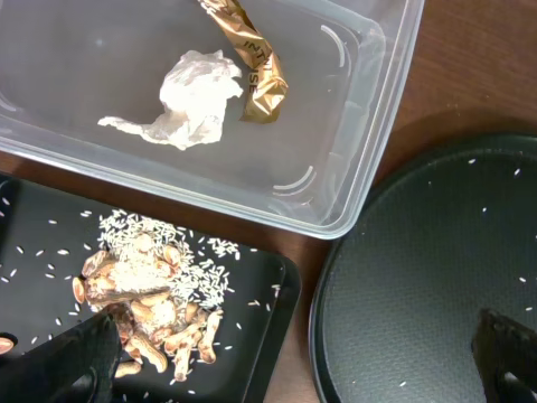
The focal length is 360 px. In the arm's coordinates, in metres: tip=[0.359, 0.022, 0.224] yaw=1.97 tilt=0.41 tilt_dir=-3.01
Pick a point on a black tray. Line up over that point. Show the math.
Black tray: pixel (19, 306)
Spot straight below the gripper: (267, 223)
Offset right in the picture ≈ -0.211 m
Offset up in the picture ≈ -0.071 m
Picture right, in the arm's axes = (cos(yaw), sin(yaw)) = (cos(1.97), sin(1.97)) = (-0.389, 0.921)
Picture up, in the arm's axes = (-sin(yaw), cos(yaw)) = (-0.921, -0.389)
Move = offset right × picture right + offset up × picture up = -0.211 × (-0.389, 0.921) + (-0.071) × (-0.921, -0.389) = (0.147, -0.167) m
Target = tip + move = (0.359, 0.022) + (0.147, -0.167) = (0.506, -0.145) m
Distance to move = √(0.147² + (-0.167)²) = 0.222 m
Lined up already (within 0.02 m)? 0.222 ≥ 0.02, so no
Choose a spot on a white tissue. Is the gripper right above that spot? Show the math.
White tissue: pixel (198, 88)
Spot straight below the gripper: (267, 223)
Offset right in the picture ≈ -0.052 m
Offset up in the picture ≈ 0.104 m
Picture right, in the arm's axes = (cos(yaw), sin(yaw)) = (cos(1.97), sin(1.97)) = (-0.389, 0.921)
Picture up, in the arm's axes = (-sin(yaw), cos(yaw)) = (-0.921, -0.389)
Move = offset right × picture right + offset up × picture up = -0.052 × (-0.389, 0.921) + 0.104 × (-0.921, -0.389) = (-0.076, -0.088) m
Target = tip + move = (0.359, 0.022) + (-0.076, -0.088) = (0.283, -0.066) m
Distance to move = √((-0.076)² + (-0.088)²) = 0.116 m
Lined up (within 0.02 m)? 0.116 ≥ 0.02, so no
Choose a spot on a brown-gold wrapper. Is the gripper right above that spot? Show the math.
Brown-gold wrapper: pixel (267, 83)
Spot straight below the gripper: (267, 223)
Offset right in the picture ≈ -0.002 m
Offset up in the picture ≈ 0.115 m
Picture right, in the arm's axes = (cos(yaw), sin(yaw)) = (cos(1.97), sin(1.97)) = (-0.389, 0.921)
Picture up, in the arm's axes = (-sin(yaw), cos(yaw)) = (-0.921, -0.389)
Move = offset right × picture right + offset up × picture up = -0.002 × (-0.389, 0.921) + 0.115 × (-0.921, -0.389) = (-0.105, -0.047) m
Target = tip + move = (0.359, 0.022) + (-0.105, -0.047) = (0.254, -0.025) m
Distance to move = √((-0.105)² + (-0.047)²) = 0.115 m
Lined up (within 0.02 m)? 0.115 ≥ 0.02, so no
